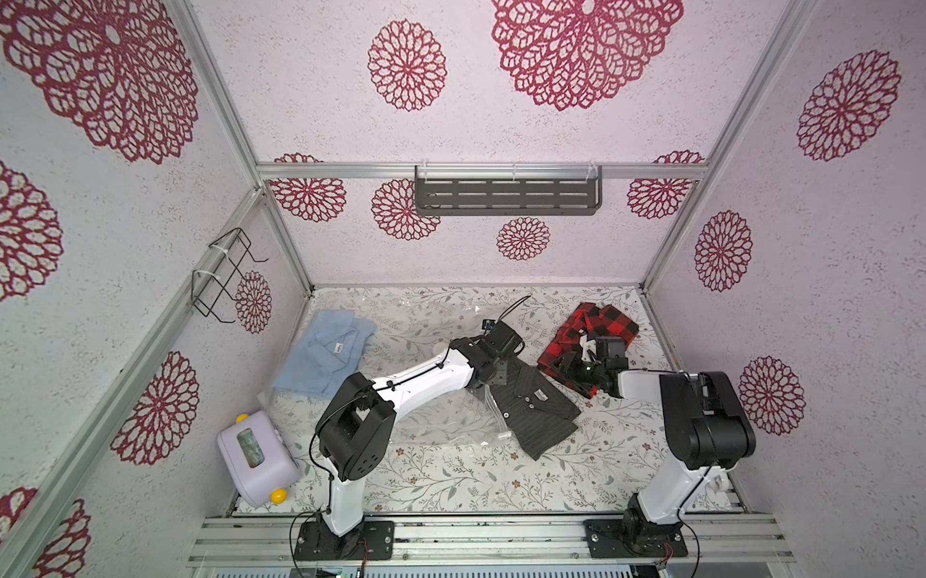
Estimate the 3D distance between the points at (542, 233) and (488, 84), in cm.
46.0
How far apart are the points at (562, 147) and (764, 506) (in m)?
0.97
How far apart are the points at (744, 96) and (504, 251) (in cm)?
68.5
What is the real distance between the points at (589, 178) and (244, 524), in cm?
116.7
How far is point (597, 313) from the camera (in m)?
1.11
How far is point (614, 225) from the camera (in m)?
1.11
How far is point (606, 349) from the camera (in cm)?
80.7
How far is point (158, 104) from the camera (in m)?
0.66
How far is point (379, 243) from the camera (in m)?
1.15
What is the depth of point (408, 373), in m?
0.56
